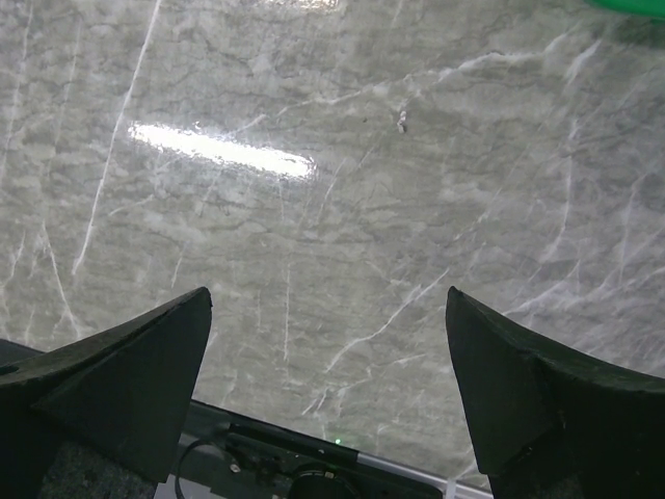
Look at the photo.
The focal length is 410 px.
Looking at this photo, what's the depth of point (353, 241)? Report lengths in centimetres.

27.2

What is the distance between point (623, 362) and point (154, 114), measured point to point? Report lengths in centimetres.

34.9

Is it more than 11 cm from the camera to point (580, 16)? Write 1 for yes and 0 for no.

1

Taking depth into account, what's the distance between point (373, 54) and point (84, 479)? Report lengths in centimetres.

21.8

